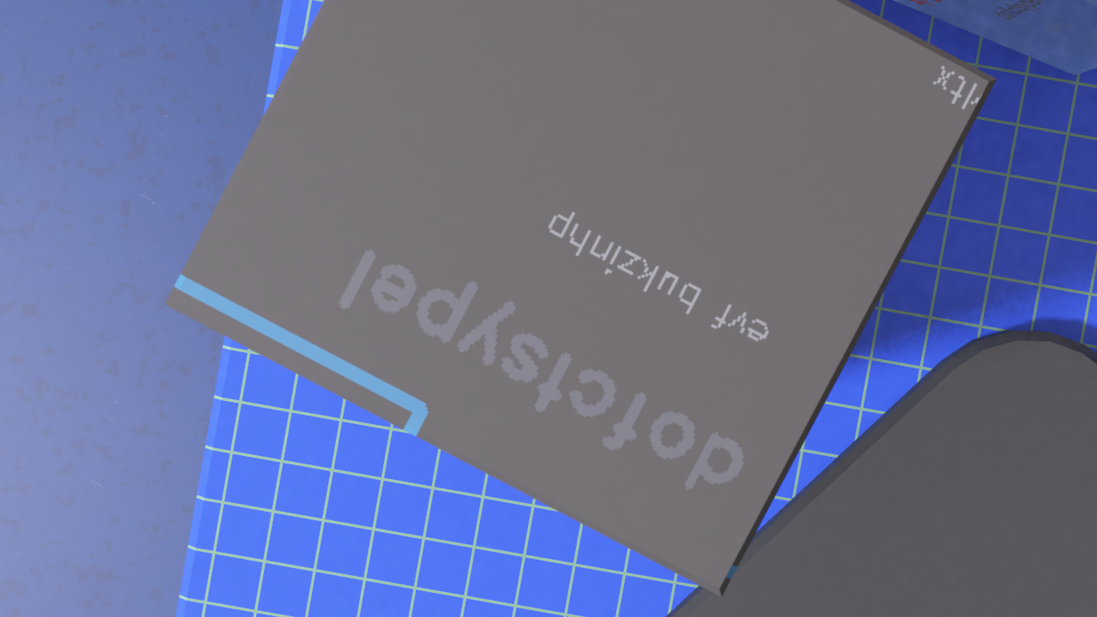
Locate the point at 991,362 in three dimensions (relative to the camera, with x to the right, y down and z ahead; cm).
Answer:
(9.5, 1.1, 44.6)

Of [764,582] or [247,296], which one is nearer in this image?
[247,296]

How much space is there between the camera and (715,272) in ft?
0.77

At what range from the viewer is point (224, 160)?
1378mm

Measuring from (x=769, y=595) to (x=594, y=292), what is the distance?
0.741ft

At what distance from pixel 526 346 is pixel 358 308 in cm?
1.9

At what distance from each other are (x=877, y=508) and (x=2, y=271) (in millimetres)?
1030

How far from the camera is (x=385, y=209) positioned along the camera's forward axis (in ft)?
0.77

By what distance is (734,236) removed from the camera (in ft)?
0.77

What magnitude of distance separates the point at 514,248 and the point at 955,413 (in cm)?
23.2

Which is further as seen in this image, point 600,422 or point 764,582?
point 764,582

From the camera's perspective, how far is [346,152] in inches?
9.23

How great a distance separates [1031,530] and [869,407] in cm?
4.3

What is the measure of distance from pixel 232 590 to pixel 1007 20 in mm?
205

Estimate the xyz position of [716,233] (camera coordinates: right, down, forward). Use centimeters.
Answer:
(1.9, -0.8, 23.5)

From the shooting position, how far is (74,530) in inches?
54.50

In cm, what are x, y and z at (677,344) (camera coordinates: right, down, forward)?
(1.5, 0.4, 23.5)

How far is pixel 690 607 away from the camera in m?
0.45

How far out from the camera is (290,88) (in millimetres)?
234

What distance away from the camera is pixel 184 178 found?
1.38 metres
